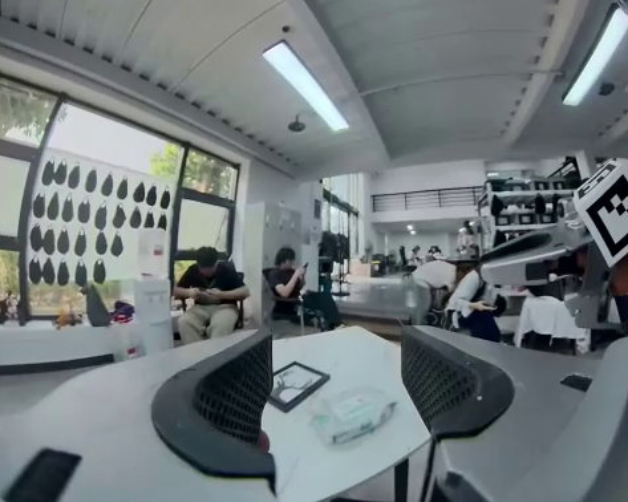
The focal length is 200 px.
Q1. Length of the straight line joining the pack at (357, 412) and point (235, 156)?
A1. 3.33m.

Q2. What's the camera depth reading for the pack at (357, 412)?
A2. 0.40m.

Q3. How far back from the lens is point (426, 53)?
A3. 1.11m.

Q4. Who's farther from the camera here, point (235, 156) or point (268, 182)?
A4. Point (268, 182).

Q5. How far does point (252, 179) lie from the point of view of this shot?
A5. 3.10m.

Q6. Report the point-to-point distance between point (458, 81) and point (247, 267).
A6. 3.52m.

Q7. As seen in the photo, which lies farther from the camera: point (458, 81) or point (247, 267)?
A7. Point (247, 267).

